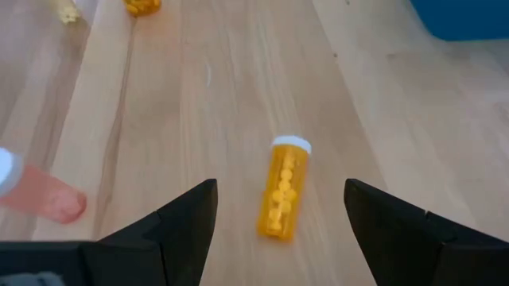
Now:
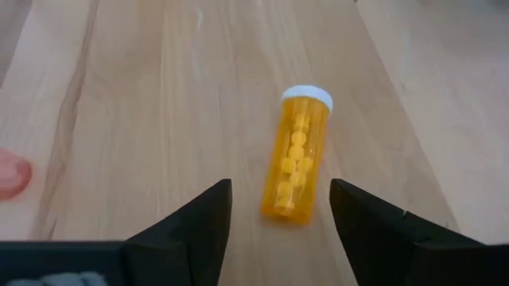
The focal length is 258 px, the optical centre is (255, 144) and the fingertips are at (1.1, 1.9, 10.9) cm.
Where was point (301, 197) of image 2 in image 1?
[287, 221]
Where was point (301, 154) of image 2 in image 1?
[287, 187]
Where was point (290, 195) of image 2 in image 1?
[279, 218]
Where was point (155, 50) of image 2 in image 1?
[175, 100]
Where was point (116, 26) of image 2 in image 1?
[145, 78]
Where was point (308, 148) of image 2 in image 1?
[293, 182]
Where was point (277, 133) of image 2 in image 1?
[270, 170]
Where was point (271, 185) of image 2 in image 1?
[264, 211]
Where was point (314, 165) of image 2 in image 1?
[297, 196]
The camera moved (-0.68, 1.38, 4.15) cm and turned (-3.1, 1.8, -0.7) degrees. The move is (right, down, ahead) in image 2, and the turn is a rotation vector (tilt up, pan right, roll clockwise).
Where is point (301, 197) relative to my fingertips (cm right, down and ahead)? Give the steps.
Match in image 1: (287, 221)
Lens distortion: small
Without the rotation = (287, 221) rotated by (3.1, -1.8, 0.7) degrees = (278, 206)
Parallax in x = 278 - 301 = -23 px
Pixels from centre = 278 - 255 = 23 px
Depth = (focal length * move right - pixels from centre * move ahead) / parallax = (258 * (-0.68) - 23 * 4.15) / (-23) = (-175.44 - 95.45) / (-23) = -270.89 / (-23) = 11.8 cm
Right of the camera = (x - centre x) * depth / focal length = (301 - 255) * 11.8 / 258 = 2.1 cm
Down from the camera = (y - centre y) * depth / focal length = (197 - 144) * 11.8 / 258 = 2.4 cm
Offset = (right, down, depth) - fingertips = (2.1, 2.4, 11.8) - (1.1, 1.9, 10.9) = (1.0, 0.5, 0.9) cm
If I closed now, would that point be between the fingertips? maybe
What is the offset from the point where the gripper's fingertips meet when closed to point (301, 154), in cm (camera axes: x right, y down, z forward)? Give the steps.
Match in image 1: (287, 187)
Lens distortion: small
Without the rotation = (287, 187) rotated by (3.1, -1.8, 0.7) degrees = (278, 173)
Parallax in x = 278 - 301 = -23 px
Pixels from centre = 278 - 255 = 23 px
Depth = (focal length * move right - pixels from centre * move ahead) / parallax = (258 * (-0.68) - 23 * 4.15) / (-23) = (-175.44 - 95.45) / (-23) = -270.89 / (-23) = 11.8 cm
Right of the camera = (x - centre x) * depth / focal length = (301 - 255) * 11.8 / 258 = 2.1 cm
Down from the camera = (y - centre y) * depth / focal length = (154 - 144) * 11.8 / 258 = 0.5 cm
Offset = (right, down, depth) - fingertips = (2.1, 0.5, 11.8) - (1.1, 1.9, 10.9) = (1.0, -1.4, 0.9) cm
If I closed now, would that point be between the fingertips? maybe
